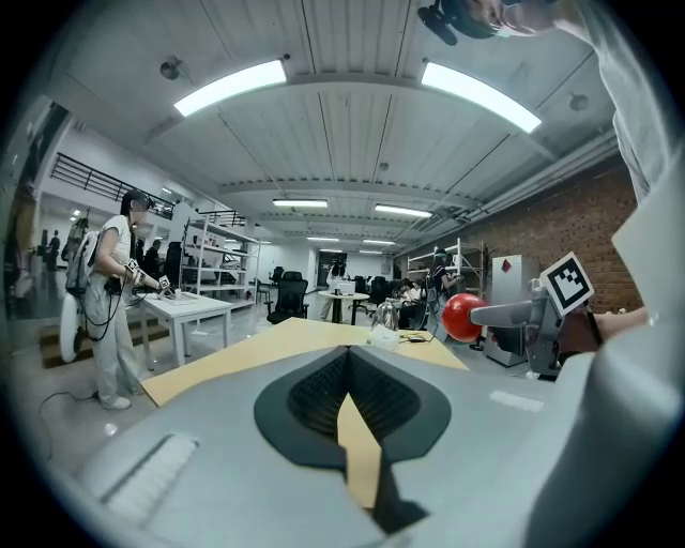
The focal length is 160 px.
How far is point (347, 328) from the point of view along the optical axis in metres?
1.05

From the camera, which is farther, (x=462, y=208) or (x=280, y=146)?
(x=462, y=208)

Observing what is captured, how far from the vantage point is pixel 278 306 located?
95.91 inches

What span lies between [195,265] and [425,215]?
185.29 inches

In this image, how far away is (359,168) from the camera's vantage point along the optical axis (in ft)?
7.81

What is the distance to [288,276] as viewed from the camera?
8.425 ft

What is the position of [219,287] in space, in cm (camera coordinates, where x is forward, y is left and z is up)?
(278.5, 253.4, -31.5)

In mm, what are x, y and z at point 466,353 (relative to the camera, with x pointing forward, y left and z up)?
(2055, -1911, -1302)

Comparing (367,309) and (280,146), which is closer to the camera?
(280,146)

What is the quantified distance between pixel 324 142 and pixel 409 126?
110.6 centimetres

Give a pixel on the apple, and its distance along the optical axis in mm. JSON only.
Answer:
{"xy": [462, 318], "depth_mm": 208}

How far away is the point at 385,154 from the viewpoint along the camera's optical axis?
78.83 inches

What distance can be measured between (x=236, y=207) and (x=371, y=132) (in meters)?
3.67

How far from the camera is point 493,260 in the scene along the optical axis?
1943mm

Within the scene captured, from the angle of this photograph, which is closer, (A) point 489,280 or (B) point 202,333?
(B) point 202,333

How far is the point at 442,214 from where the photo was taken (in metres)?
3.35

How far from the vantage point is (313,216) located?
463.0 cm

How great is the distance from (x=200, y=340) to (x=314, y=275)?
3897 millimetres
